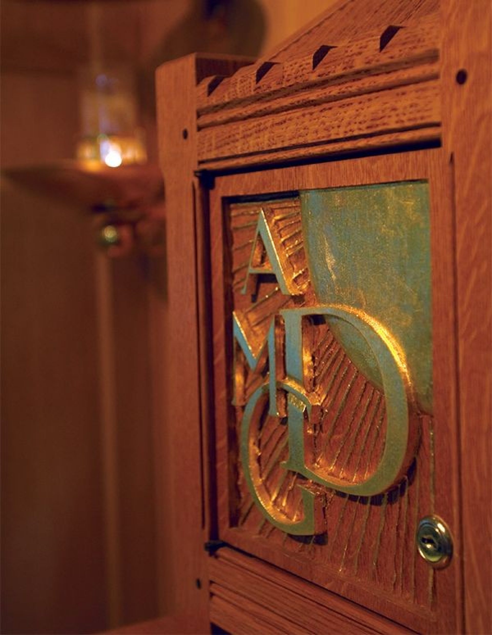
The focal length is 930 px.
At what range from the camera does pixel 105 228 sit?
1365 millimetres

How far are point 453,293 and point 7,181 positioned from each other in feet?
3.89

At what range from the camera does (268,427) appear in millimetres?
686

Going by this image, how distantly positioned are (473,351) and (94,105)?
41.2 inches

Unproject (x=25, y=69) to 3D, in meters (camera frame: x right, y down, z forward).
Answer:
(-0.37, -0.42, 1.57)

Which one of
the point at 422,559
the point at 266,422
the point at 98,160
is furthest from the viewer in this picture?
the point at 98,160

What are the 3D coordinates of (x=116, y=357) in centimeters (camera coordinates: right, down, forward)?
(-23, 7, 162)

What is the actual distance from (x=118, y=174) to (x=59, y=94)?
16.1 inches

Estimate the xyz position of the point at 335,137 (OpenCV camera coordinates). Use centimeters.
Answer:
(6, -11, 58)

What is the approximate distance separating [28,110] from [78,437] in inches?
22.5

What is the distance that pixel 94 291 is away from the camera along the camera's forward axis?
1.63m

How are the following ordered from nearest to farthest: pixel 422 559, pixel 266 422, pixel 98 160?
pixel 422 559 → pixel 266 422 → pixel 98 160

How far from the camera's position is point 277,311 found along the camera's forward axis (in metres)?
0.67

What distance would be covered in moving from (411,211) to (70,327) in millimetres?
1154

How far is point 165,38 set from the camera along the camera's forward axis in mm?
1501

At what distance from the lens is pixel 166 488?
62.6 inches

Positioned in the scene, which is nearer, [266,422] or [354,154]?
[354,154]

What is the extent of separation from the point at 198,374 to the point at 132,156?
740mm

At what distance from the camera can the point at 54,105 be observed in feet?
5.26

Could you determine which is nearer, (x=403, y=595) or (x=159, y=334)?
(x=403, y=595)

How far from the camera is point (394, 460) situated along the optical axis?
1.84ft

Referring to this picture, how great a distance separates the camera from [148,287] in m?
1.62

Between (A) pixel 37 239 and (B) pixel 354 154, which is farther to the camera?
(A) pixel 37 239
